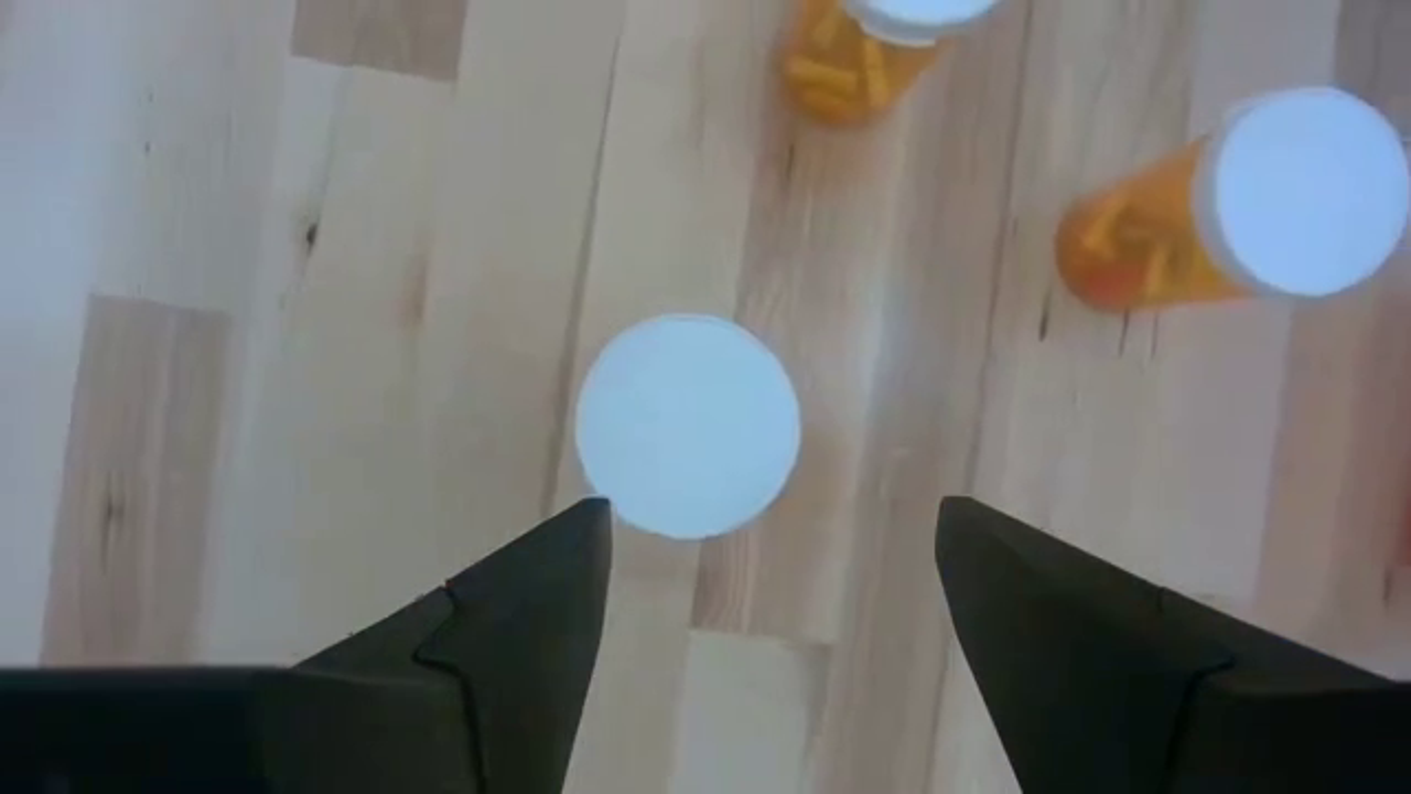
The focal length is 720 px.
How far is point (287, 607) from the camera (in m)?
0.201
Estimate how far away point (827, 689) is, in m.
0.212
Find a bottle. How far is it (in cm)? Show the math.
Pixel: (1266, 212)
Edge pixels: (1226, 118), (1239, 296)
Size in the image = √((1239 − 1226)² + (296 − 118)²) = 178 px
True size ≈ 3.9 cm
Depth = focal length × true size / size in the image = 720 × 3.9 / 178 = 15.8 cm
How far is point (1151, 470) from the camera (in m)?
0.218
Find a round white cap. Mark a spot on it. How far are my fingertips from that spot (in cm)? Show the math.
Where the fingertips would meet: pixel (779, 525), depth ≈ 10.9 cm
Round white cap: pixel (688, 400), depth ≈ 14.3 cm
Ahead = object depth − fingertip depth = 14.3 − 10.9 = 3.4 cm
Right of the fingertips ≈ -1.5 cm
Down from the fingertips ≈ -1.9 cm
Total distance = √(ahead² + right² + down²) = √(3.4² + (-1.5)² + (-1.9)²) = 4.2 cm
